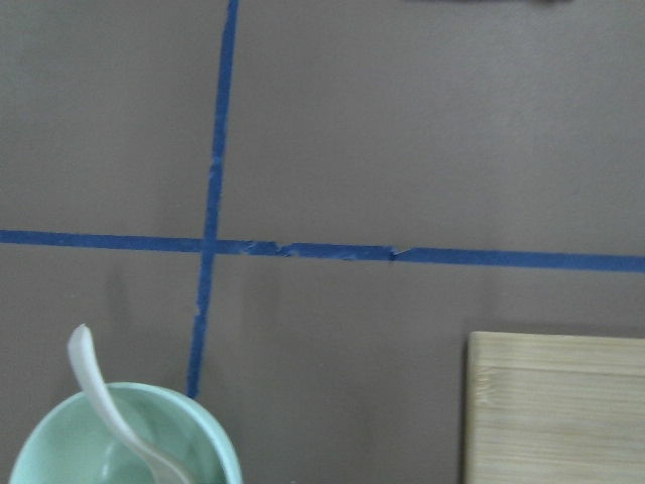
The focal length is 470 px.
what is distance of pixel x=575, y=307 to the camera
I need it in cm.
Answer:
27.1 centimetres
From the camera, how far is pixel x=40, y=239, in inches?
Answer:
13.6 inches
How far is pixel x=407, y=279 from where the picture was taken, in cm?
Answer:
29.2 centimetres
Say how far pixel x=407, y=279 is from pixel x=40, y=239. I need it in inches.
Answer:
10.6 inches
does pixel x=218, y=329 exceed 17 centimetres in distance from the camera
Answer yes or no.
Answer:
yes
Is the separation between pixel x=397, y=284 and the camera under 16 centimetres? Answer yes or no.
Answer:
no
